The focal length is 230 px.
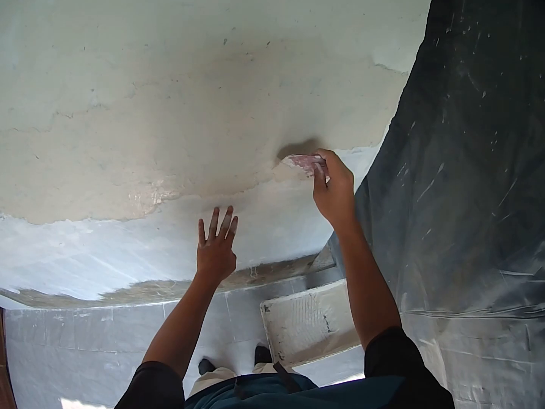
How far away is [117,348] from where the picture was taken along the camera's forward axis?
3.427 ft

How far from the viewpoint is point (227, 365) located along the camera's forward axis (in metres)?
1.047

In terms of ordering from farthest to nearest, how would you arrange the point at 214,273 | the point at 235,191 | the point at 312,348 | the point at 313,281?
the point at 313,281, the point at 312,348, the point at 235,191, the point at 214,273

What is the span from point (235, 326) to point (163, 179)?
110.9 centimetres

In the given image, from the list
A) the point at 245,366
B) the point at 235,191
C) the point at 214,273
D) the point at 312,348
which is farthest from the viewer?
the point at 245,366

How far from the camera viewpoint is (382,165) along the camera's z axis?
63.9 cm

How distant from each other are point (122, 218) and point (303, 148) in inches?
16.88

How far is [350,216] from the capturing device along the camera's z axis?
1.196 ft

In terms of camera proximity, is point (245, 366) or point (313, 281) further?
point (313, 281)

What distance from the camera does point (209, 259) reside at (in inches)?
18.27

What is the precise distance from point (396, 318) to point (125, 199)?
56.3cm

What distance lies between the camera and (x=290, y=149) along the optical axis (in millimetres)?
427

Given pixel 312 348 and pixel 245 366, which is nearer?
pixel 312 348

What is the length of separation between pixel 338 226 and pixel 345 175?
3.26 inches

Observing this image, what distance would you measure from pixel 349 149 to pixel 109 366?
1718 millimetres

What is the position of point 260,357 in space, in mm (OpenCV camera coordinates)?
(-49, 847, 1090)

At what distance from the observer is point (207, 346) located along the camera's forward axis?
1.120m

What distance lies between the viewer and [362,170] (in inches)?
21.73

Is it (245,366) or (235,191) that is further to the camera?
(245,366)

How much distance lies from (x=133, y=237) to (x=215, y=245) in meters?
0.245

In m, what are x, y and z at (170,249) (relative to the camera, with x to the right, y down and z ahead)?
(-0.304, 0.133, 0.642)

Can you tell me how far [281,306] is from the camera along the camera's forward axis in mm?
840

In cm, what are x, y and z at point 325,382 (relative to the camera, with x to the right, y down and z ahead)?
(34.2, 104.4, 106.0)
